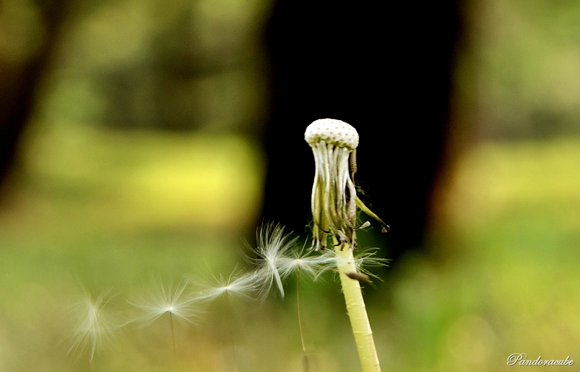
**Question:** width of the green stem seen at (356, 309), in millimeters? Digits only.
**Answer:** 3

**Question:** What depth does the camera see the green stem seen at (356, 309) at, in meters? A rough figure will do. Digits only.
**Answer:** 0.11

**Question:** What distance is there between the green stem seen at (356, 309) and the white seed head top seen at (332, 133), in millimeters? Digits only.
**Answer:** 30

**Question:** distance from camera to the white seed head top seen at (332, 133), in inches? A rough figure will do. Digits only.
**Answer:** 4

